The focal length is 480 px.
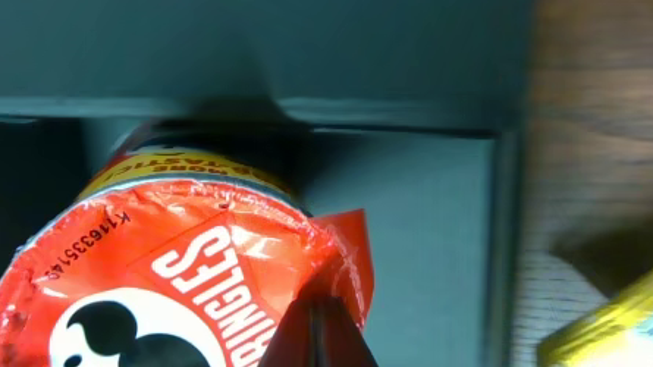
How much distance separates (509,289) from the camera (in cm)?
16.9

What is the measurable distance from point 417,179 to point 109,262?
4.19 inches

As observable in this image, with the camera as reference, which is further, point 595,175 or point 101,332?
point 595,175

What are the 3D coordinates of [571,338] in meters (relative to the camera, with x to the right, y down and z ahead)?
(0.072, 0.045, 0.144)

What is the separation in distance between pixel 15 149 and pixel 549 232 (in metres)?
0.197

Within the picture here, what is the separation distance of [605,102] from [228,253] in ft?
0.384

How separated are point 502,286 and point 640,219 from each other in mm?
47

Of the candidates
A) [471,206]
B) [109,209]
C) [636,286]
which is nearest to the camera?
[109,209]

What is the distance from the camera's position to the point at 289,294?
0.099 metres

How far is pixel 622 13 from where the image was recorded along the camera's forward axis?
0.433 ft

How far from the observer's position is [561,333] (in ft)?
0.489

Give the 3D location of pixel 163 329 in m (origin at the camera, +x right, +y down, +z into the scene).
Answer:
(-0.034, 0.030, 0.098)

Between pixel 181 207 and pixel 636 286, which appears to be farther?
pixel 636 286

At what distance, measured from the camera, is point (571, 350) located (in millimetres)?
141

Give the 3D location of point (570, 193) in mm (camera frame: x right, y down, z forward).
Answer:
(77, 3, 152)

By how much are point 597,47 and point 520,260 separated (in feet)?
0.237

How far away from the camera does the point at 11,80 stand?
0.124m

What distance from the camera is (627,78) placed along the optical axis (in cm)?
13.6

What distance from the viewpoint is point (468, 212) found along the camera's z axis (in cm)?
16.4

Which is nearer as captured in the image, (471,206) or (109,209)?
(109,209)

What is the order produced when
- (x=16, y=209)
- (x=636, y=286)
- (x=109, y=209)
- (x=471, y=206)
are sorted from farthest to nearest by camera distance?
(x=16, y=209) > (x=471, y=206) > (x=636, y=286) > (x=109, y=209)

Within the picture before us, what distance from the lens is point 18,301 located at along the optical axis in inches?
3.68
